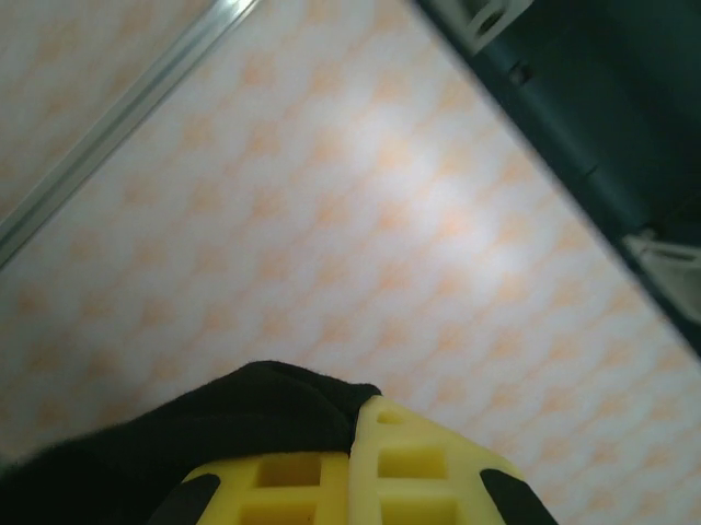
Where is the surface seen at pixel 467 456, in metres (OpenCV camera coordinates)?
(0.019, 0.030, 0.067)

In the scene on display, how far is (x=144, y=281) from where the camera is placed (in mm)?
661

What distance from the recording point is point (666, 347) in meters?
0.71

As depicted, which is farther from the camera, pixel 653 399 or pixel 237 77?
pixel 653 399

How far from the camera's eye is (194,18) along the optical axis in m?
0.56

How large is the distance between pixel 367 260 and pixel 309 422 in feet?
1.93

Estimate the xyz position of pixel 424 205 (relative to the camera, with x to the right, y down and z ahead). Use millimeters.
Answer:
(120, -89, 652)

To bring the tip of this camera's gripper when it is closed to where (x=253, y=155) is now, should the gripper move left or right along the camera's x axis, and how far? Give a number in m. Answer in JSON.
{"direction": "left", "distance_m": 0.135}

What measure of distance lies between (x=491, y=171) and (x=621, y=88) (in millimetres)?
2256

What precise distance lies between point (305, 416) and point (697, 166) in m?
3.13

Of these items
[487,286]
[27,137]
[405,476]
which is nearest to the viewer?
[405,476]

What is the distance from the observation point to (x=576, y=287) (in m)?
0.68

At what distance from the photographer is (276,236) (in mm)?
655

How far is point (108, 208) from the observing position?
0.64 m

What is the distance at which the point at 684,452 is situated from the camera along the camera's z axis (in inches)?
29.34

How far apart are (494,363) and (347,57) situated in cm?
52.7

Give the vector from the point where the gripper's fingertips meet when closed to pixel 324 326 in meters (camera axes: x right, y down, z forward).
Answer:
(-0.034, 0.066, 0.593)

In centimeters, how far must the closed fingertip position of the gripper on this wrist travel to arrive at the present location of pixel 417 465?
2.5

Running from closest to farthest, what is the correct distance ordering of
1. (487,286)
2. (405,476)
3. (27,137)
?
(405,476) < (27,137) < (487,286)

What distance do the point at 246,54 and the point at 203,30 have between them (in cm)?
6.3

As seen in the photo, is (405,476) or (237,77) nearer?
(405,476)

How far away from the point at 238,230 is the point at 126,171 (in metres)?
0.18

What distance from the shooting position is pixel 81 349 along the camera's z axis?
0.68m

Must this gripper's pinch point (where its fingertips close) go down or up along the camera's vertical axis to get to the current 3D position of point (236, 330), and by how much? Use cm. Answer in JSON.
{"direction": "down", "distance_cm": 7.2}

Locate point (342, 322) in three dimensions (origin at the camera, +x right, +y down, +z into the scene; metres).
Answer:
(-0.005, 0.093, 0.686)

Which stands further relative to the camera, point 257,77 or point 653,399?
point 653,399

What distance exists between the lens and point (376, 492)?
0.191 ft
